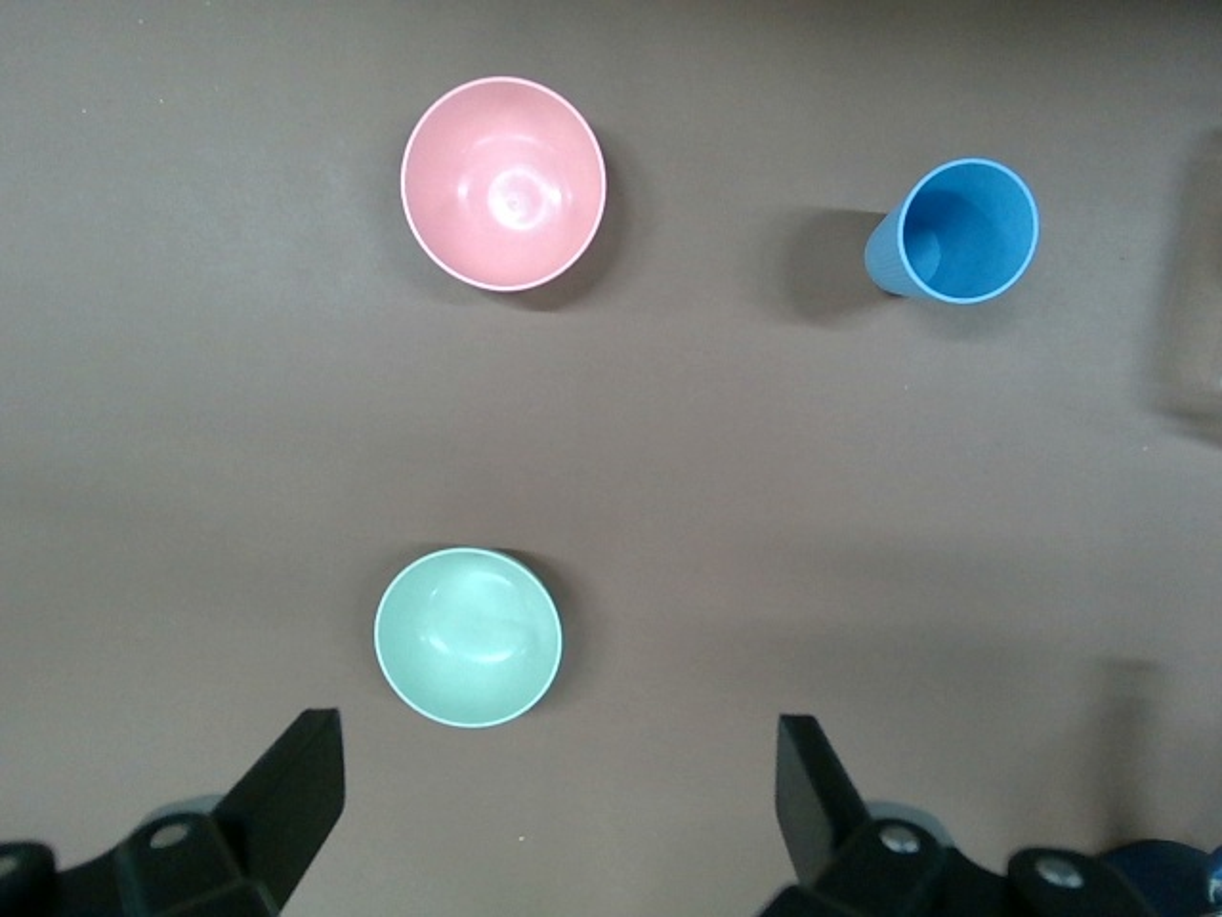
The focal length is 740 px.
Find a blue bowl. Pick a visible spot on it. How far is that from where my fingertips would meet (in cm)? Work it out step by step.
Where the fingertips would meet: pixel (567, 730), depth ≈ 16.4 cm
Blue bowl: pixel (468, 644), depth ≈ 58.3 cm
Forward = object depth − fingertip depth = 58.3 − 16.4 = 41.9 cm
Right of the fingertips ≈ -10.5 cm
Down from the fingertips ≈ 8.5 cm
Distance = √(forward² + right² + down²) = √(41.9² + (-10.5)² + 8.5²) = 44.0 cm
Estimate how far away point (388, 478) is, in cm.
56.9
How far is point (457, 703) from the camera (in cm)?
55.9
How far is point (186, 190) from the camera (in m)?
0.540
